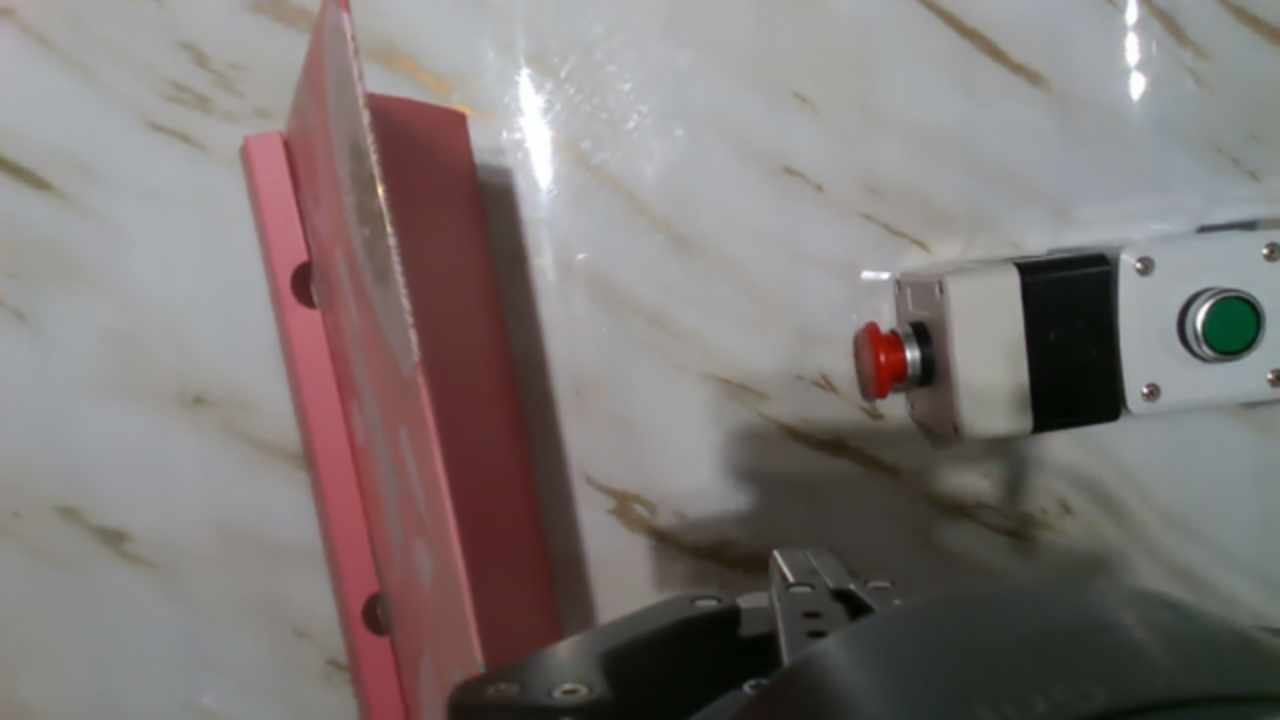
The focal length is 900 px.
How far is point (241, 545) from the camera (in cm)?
44.5
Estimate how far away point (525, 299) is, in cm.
43.6
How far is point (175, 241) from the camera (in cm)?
42.8
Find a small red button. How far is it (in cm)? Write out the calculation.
Position in the image: (877, 347)
Edges: (875, 322), (886, 397)
Size in pixels = √((886 - 875)² + (397 - 322)²) = 76 px
Actual size ≈ 3.4 cm
Distance = focal length × actual size / size in pixels = 900 × 3.4 / 76 = 40.3 cm
